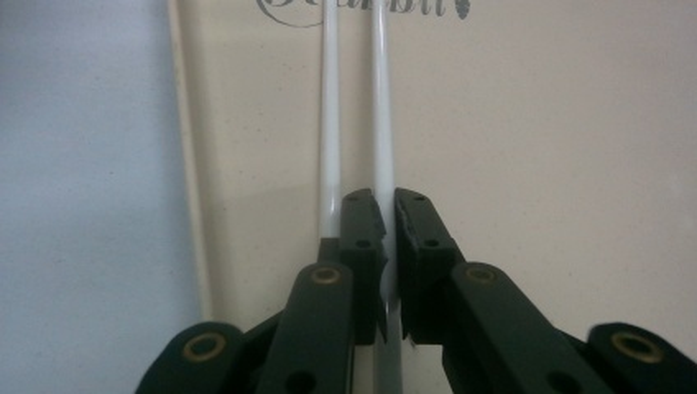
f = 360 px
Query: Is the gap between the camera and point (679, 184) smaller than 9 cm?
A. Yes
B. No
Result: B
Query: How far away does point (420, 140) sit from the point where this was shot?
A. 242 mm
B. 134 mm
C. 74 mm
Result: B
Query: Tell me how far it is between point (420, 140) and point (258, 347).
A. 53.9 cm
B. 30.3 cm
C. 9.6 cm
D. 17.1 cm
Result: C
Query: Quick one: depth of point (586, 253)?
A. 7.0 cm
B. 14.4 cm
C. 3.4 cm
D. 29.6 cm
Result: B
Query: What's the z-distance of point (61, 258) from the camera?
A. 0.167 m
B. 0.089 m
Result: B
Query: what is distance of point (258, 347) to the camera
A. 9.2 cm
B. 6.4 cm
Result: B
